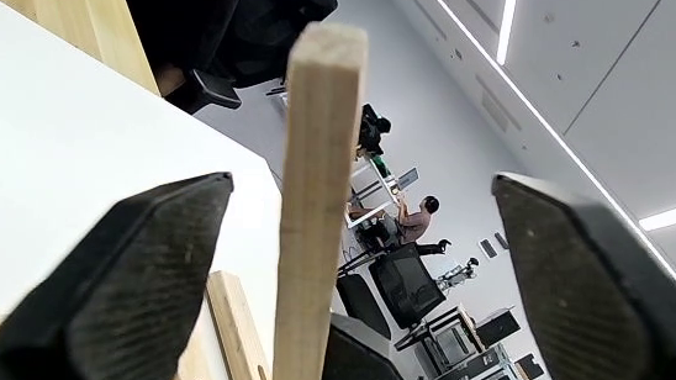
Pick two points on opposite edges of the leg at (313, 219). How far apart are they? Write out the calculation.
True size ≈ 1.3 cm
Edges: (282, 217), (345, 223)
Size in pixels = sqrt((345 - 282)^2 + (223 - 217)^2) = 63 px
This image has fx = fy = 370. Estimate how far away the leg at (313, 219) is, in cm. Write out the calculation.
Depth = focal length * true size / size in pixels = 370 * 1.3 / 63 = 7.6 cm
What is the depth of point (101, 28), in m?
0.521
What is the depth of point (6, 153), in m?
0.269
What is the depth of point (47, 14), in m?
0.428
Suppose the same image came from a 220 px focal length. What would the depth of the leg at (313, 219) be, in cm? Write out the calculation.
Depth = focal length * true size / size in pixels = 220 * 1.3 / 63 = 4.5 cm
